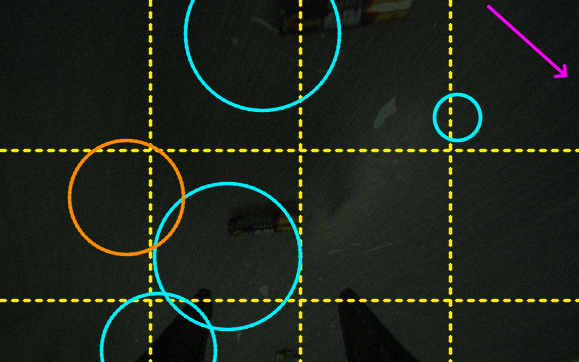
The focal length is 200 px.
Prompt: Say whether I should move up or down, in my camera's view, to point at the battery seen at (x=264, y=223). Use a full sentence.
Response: It has to go up to point at the battery seen at (x=264, y=223).

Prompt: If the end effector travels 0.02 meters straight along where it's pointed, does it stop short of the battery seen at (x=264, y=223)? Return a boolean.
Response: True

